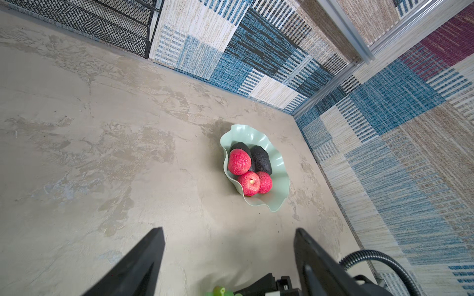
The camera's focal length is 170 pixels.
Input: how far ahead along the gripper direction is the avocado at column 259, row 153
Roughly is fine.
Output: 0.35 metres
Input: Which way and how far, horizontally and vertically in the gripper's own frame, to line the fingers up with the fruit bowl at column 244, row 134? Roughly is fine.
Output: right by 0.05 metres / down by 0.11 metres
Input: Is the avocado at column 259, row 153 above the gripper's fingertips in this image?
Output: yes
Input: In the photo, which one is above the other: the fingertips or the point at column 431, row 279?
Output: the fingertips
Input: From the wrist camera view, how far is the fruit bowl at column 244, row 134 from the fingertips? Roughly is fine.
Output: 0.41 metres
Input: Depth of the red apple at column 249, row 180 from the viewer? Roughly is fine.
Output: 0.39 metres
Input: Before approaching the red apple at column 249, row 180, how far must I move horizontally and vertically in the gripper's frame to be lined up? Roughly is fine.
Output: right by 0.05 metres / down by 0.16 metres
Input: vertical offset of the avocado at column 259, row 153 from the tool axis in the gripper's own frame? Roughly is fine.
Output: down by 0.15 metres
